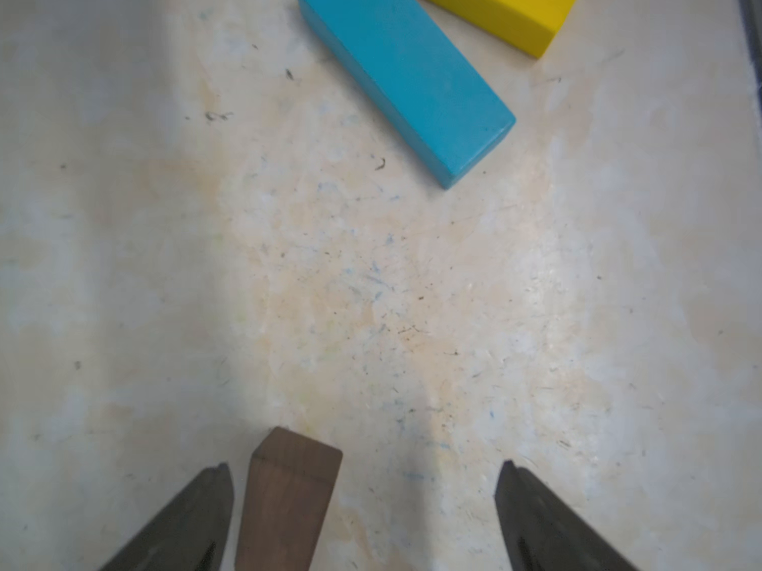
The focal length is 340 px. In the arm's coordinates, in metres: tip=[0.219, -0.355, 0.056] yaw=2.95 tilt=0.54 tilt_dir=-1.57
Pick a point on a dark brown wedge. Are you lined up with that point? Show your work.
Dark brown wedge: pixel (288, 506)
Where the gripper would land: (365, 434)
Error right in the image ≈ -0.022 m
Error up in the image ≈ -0.013 m
Image right, in the arm's axes = (cos(yaw), sin(yaw)) = (cos(2.95), sin(2.95)) = (-0.982, 0.190)
Image up, in the arm's axes = (-sin(yaw), cos(yaw)) = (-0.190, -0.982)
Move = error right × image right + error up × image up = -0.022 × (-0.982, 0.190) + (-0.013) × (-0.190, -0.982) = (0.024, 0.009) m
Target = tip + move = (0.219, -0.355) + (0.024, 0.009) = (0.243, -0.346) m
Distance to move = √(0.024² + 0.009²) = 0.026 m
Lined up (within 0.02 m)? 0.026 ≥ 0.02, so no
